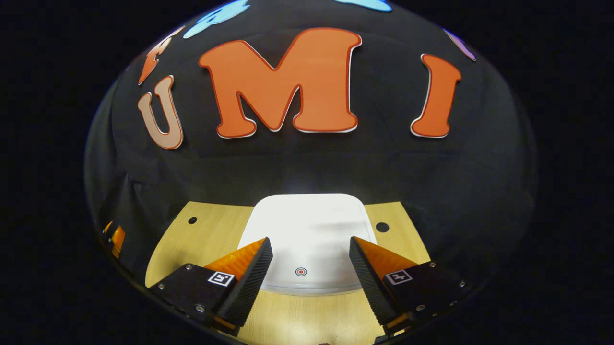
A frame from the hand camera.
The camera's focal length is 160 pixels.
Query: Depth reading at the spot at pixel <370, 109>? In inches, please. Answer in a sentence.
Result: Seen from the camera, the spot at pixel <370, 109> lies at a depth of 11.4 inches.
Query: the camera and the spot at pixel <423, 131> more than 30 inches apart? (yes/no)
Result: No.
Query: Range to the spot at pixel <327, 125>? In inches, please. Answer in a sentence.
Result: The range from the camera to the spot at pixel <327, 125> is 12.6 inches.
